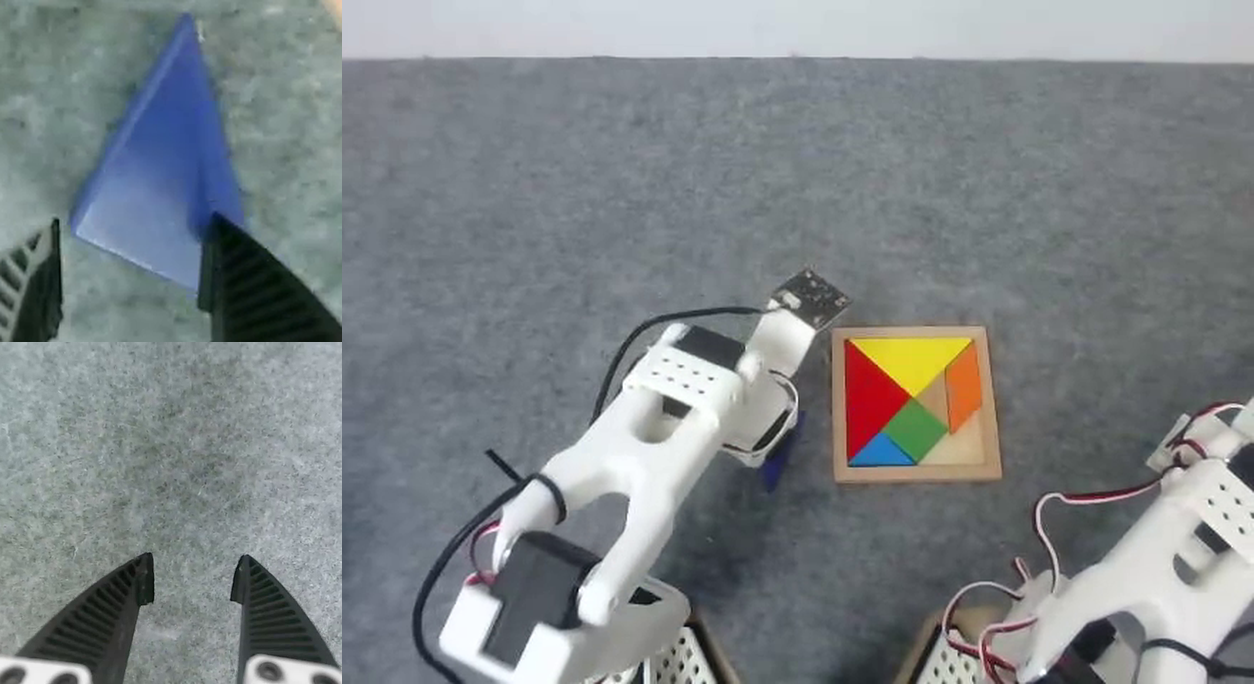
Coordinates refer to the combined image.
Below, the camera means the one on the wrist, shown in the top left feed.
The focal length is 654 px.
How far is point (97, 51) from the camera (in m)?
0.115
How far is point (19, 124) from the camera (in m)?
0.120
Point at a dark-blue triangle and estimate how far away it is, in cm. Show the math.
Pixel: (165, 156)
Edge pixels: (120, 119), (235, 180)
Span in pixels = √((235 - 120)² + (180 - 119)²) = 130 px
True span ≈ 2.4 cm
Depth = focal length × true span / span in pixels = 654 × 2.4 / 130 = 12.1 cm
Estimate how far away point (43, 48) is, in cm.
11.5
